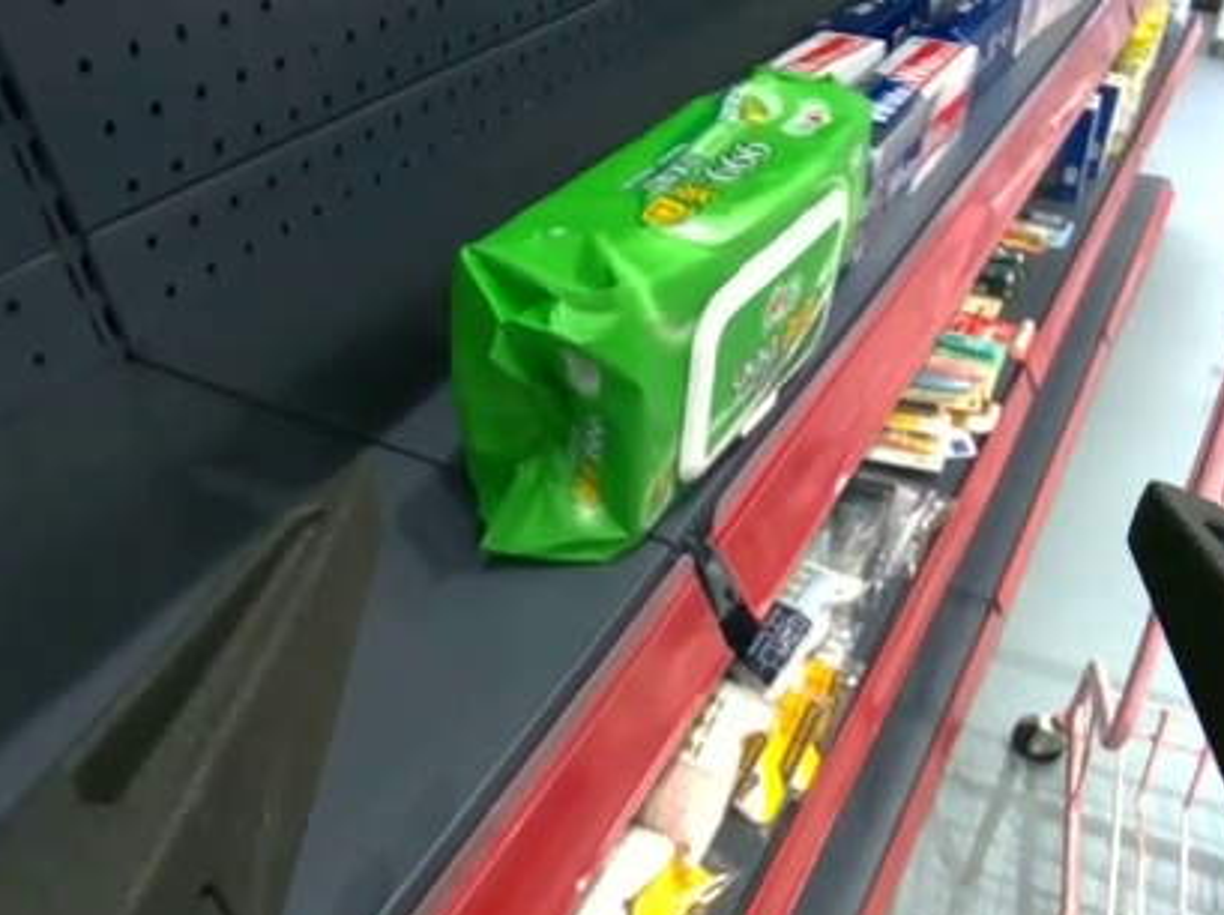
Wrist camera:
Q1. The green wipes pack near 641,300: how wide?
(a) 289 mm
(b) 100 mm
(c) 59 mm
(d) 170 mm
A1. (b) 100 mm

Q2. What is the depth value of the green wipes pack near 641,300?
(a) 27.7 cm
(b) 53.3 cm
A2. (a) 27.7 cm

